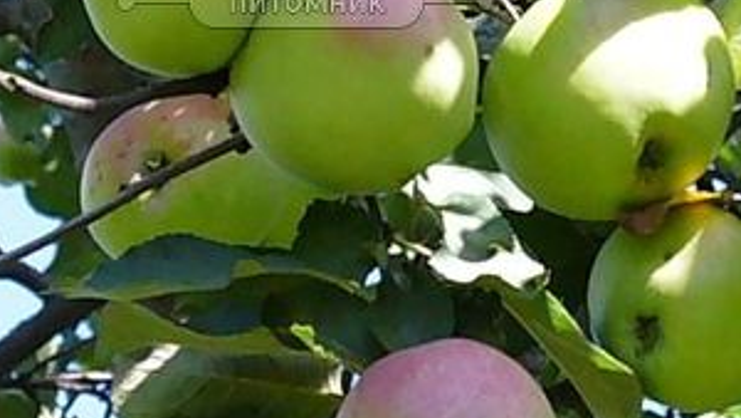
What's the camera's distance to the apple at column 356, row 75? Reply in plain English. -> It's roughly 93.8 centimeters from the lens.
